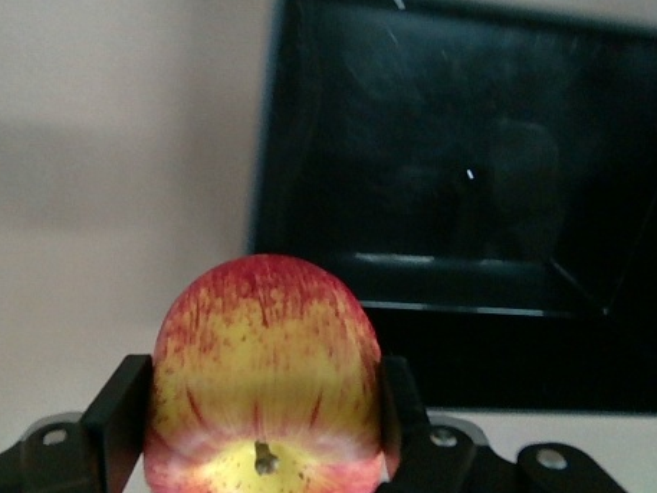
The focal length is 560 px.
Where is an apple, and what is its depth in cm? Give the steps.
Location: (263, 427)
Endpoints: (153, 390), (377, 390)
Apparent span = 377 − 153 = 224 px
Physical span ≈ 5.5 cm
Distance = focal length × physical span / apparent span = 560 × 5.5 / 224 = 13.8 cm
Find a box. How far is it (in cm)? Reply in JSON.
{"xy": [522, 181], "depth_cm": 39.9}
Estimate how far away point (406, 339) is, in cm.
41.1
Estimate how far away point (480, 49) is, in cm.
35.8
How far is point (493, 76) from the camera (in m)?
0.37
